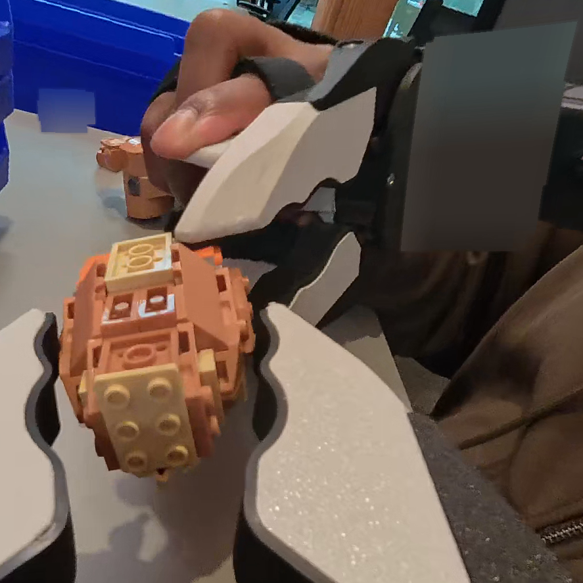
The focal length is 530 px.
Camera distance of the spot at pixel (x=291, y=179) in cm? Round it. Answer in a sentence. The camera is 16 cm from the spot at pixel (x=291, y=179).
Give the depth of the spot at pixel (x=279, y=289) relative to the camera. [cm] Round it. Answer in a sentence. The spot at pixel (x=279, y=289) sits about 19 cm away.
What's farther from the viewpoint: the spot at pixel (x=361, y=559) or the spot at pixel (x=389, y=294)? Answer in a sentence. The spot at pixel (x=389, y=294) is the more distant one.
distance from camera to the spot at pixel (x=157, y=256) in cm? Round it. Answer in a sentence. It's roughly 12 cm from the lens.
